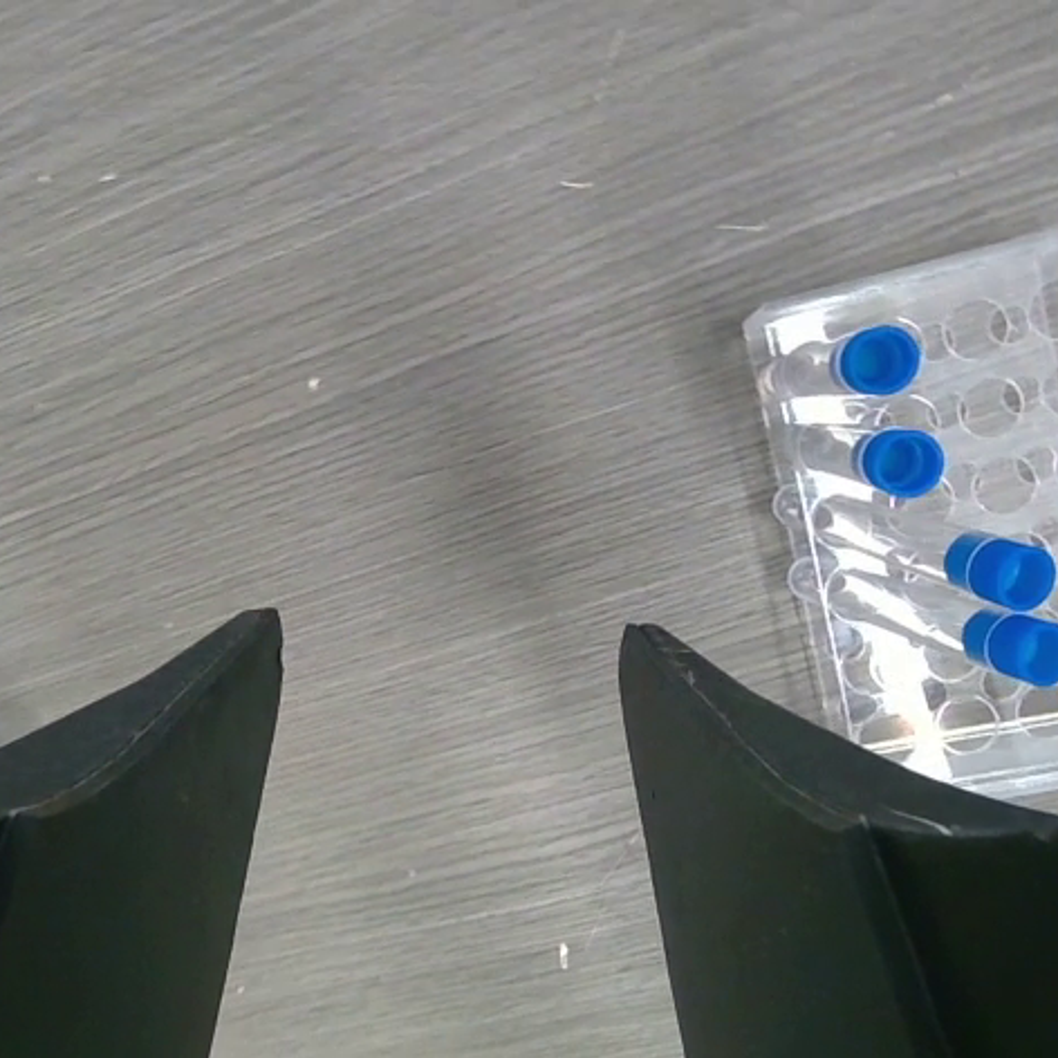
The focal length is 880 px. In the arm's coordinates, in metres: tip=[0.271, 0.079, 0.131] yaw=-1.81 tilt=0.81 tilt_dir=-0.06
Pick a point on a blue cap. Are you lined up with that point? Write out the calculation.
Blue cap: at (1009, 572)
Where the gripper would land if lowered vertically: (528, 566)
Error right in the image ≈ 0.101 m
Error up in the image ≈ 0.010 m
Image right, in the arm's axes = (cos(yaw), sin(yaw)) = (cos(-1.81), sin(-1.81)) = (-0.237, -0.972)
Image up, in the arm's axes = (-sin(yaw), cos(yaw)) = (0.972, -0.237)
Move = error right × image right + error up × image up = 0.101 × (-0.237, -0.972) + 0.010 × (0.972, -0.237) = (-0.014, -0.101) m
New position = tip + move = (0.271, 0.079) + (-0.014, -0.101) = (0.257, -0.022) m
Length of the move = √((-0.014)² + (-0.101)²) = 0.102 m
Lined up (within 0.02 m)? 0.102 ≥ 0.02, so no
